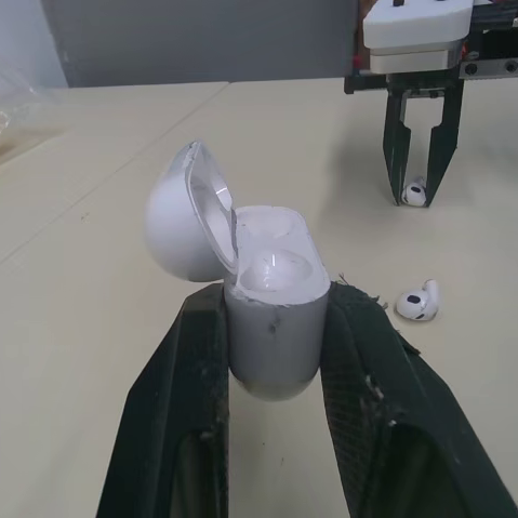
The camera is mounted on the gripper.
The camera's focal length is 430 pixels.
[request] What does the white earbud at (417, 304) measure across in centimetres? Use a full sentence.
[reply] The physical width of the white earbud at (417, 304) comes out to 1.4cm.
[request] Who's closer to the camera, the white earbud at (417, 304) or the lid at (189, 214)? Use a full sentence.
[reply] Of the white earbud at (417, 304) and the lid at (189, 214), the one in front from the camera's view is the lid.
